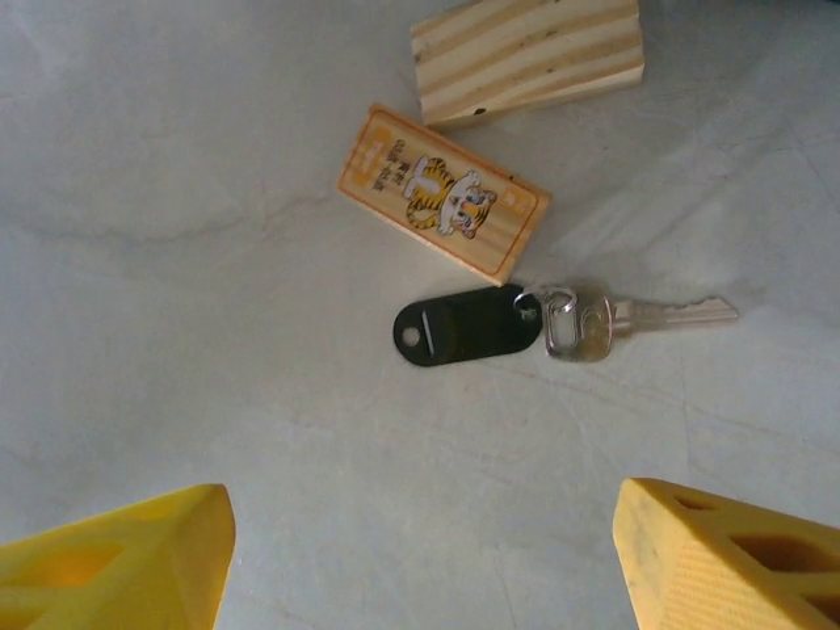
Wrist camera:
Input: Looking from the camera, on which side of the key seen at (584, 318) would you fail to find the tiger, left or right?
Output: right
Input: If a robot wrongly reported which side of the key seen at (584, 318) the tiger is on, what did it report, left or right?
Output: right
